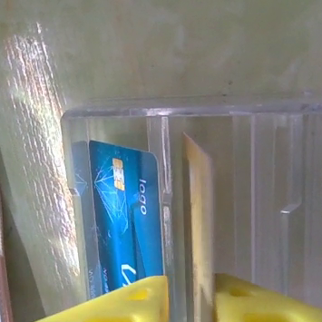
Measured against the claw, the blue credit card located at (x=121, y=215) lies left.
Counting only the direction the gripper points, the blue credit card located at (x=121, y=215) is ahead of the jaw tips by 4cm.
